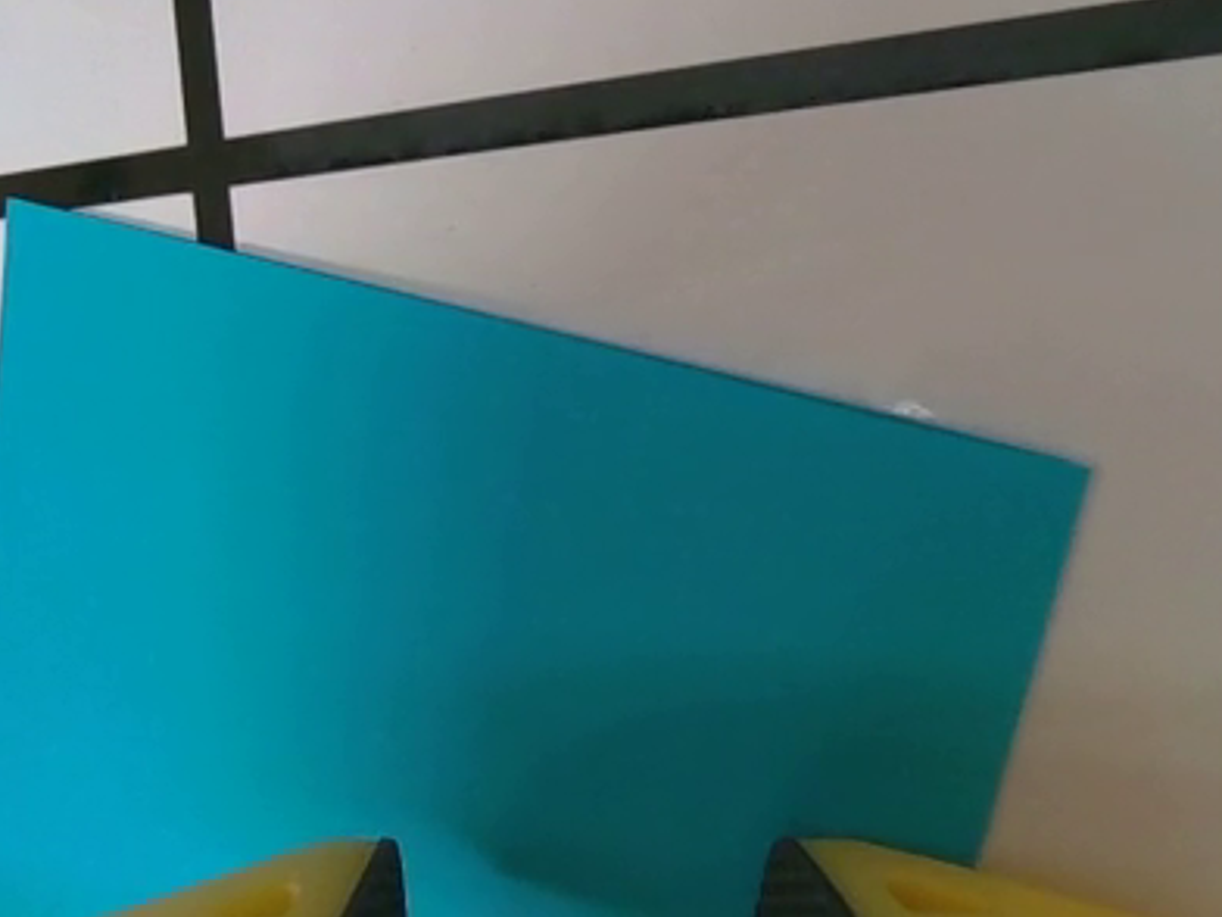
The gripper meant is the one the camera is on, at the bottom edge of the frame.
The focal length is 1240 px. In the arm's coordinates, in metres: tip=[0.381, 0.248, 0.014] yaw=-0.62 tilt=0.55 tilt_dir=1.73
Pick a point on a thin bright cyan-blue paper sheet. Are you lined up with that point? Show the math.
Thin bright cyan-blue paper sheet: pixel (565, 616)
Going straight down, the gripper lands at: (618, 874)
Offset right in the image ~ -0.004 m
Offset up in the image ~ 0.021 m
Image right, in the arm's axes = (cos(yaw), sin(yaw)) = (cos(-0.62), sin(-0.62)) = (0.814, -0.581)
Image up, in the arm's axes = (-sin(yaw), cos(yaw)) = (0.581, 0.814)
Move = offset right * image right + offset up * image up = -0.004 * (0.814, -0.581) + 0.021 * (0.581, 0.814) = (0.009, 0.019) m
New position = tip + move = (0.381, 0.248) + (0.009, 0.019) = (0.390, 0.267) m
Length of the move = sqrt(0.009**2 + 0.019**2) = 0.021 m
Lined up (within 0.02 m)? 0.021 >= 0.02, so no
